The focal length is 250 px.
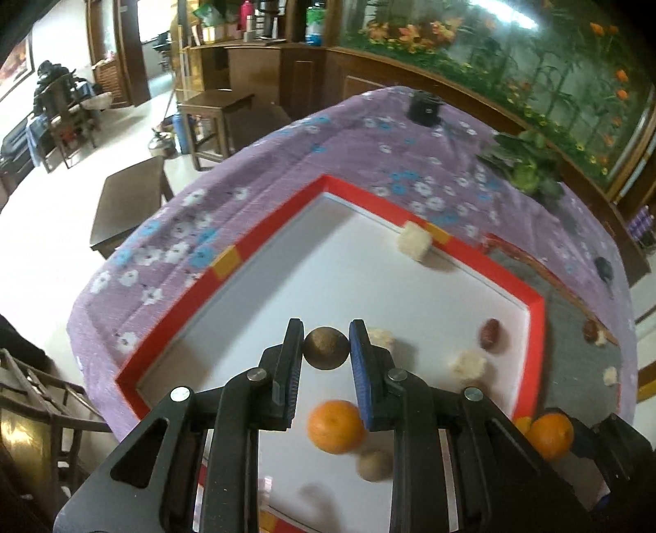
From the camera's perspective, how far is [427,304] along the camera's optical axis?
7.76 inches

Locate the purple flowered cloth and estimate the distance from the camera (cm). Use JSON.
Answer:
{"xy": [328, 144], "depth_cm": 32.4}

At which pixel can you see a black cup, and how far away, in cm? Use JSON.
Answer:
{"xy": [424, 107], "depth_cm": 38.8}

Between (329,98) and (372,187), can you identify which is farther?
(329,98)

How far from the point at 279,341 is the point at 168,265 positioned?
4.83 inches

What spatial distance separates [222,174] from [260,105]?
1251 millimetres

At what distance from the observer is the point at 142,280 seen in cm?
18.1

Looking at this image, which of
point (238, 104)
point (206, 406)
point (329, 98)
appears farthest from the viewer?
point (329, 98)

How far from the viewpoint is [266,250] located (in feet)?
0.690

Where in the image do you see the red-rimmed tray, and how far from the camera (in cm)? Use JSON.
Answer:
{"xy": [267, 242], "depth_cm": 21.2}

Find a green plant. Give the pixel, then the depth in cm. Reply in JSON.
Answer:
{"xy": [525, 164], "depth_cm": 30.7}

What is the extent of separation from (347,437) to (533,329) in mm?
200

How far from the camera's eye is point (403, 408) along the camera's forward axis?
6.4cm

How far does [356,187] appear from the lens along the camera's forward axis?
0.778 ft

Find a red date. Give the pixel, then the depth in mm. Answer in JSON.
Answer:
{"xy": [490, 334], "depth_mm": 169}

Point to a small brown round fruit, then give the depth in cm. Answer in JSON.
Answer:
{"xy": [326, 349], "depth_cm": 11.4}

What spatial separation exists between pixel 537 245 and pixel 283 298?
35.9 centimetres

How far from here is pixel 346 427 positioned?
0.381 ft

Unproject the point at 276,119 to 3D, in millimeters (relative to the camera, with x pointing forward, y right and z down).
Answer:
(1141, -250, -776)

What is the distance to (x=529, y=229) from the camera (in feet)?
0.948

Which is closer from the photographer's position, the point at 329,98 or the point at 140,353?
the point at 140,353

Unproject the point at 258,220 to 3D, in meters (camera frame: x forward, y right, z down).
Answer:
(0.237, -0.065, -0.046)

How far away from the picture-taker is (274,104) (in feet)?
4.016
